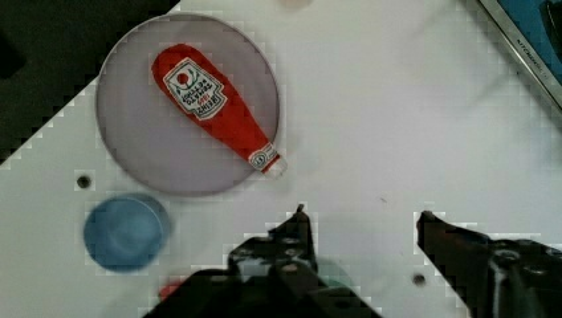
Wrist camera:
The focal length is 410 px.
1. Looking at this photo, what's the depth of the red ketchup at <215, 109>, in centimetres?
50.3 centimetres
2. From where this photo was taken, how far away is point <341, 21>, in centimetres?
54.9 centimetres
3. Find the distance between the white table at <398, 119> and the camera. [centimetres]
55.4 centimetres
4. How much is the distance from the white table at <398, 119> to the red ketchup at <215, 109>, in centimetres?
24.4 centimetres
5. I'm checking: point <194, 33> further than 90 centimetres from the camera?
no
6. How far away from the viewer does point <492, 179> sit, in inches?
21.9 inches
